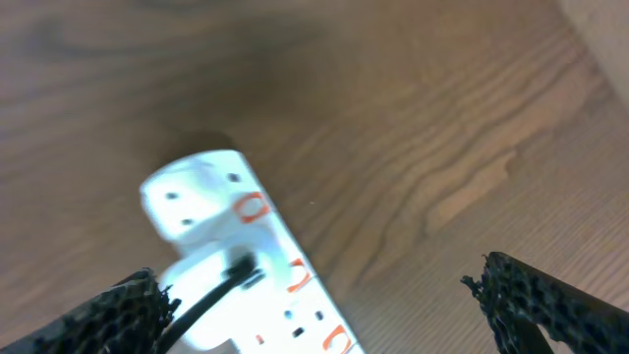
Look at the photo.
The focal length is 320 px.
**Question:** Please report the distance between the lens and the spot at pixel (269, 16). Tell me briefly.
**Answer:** 27.5 cm or so.

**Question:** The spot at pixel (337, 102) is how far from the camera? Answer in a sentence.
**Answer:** Its depth is about 27.4 cm.

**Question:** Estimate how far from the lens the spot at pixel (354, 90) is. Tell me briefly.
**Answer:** 27.9 cm from the camera.

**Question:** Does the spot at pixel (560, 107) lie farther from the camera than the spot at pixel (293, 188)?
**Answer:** Yes.

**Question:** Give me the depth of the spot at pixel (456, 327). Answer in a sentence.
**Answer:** It's roughly 25.9 cm from the lens.

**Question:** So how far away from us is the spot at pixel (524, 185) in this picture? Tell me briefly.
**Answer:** Close to 29.9 cm.

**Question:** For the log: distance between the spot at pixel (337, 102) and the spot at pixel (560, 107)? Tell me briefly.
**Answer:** ~24.1 cm

